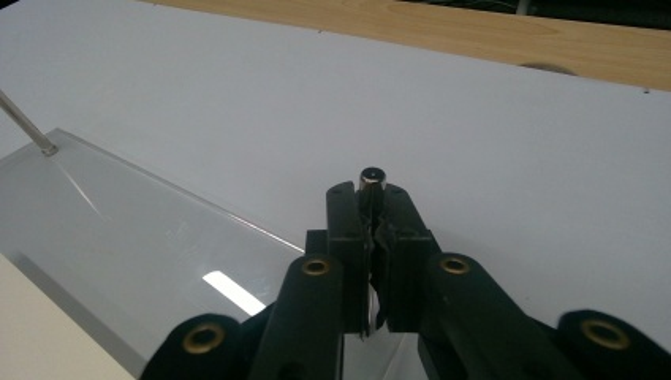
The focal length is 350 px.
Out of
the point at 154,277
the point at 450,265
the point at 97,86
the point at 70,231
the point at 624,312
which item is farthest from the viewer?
the point at 97,86

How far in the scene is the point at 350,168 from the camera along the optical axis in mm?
171

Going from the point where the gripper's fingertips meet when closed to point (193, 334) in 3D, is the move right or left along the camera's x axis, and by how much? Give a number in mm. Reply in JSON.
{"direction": "left", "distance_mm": 31}

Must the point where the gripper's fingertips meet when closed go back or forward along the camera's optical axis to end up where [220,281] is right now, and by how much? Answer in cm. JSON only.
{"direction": "forward", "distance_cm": 3.0}

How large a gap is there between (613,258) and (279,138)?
0.16 m

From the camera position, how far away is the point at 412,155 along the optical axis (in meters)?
0.17

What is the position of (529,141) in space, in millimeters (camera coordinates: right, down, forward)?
(94, -23, 166)

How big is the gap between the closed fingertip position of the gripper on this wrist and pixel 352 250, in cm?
3.9

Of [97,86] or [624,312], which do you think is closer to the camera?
[624,312]

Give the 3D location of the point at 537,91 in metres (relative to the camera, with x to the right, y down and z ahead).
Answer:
(0.110, -0.054, 0.186)

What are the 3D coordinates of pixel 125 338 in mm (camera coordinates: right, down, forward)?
(-81, 58, 133)

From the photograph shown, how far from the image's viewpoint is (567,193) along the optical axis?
145 millimetres

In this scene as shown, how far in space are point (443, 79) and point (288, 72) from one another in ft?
0.33

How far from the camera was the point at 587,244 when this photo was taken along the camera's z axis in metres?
0.13

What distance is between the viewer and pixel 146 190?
18.2 cm

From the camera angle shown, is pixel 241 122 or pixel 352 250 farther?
pixel 241 122

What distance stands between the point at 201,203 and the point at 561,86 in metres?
0.20

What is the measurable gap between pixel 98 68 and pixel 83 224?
165 mm

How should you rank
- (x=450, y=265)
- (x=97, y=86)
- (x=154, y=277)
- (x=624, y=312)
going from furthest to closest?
(x=97, y=86) > (x=154, y=277) > (x=624, y=312) > (x=450, y=265)

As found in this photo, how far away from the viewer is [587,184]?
0.481 ft

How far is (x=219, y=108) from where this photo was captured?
217mm

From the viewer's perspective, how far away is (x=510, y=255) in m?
0.13

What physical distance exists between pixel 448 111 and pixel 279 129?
0.309 ft

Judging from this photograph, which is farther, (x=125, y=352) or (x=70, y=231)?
(x=70, y=231)

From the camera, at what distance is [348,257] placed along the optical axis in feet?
0.24

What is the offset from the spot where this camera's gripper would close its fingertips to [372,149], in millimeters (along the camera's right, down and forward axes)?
(11, -27, 64)

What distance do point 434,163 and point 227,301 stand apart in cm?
11.1
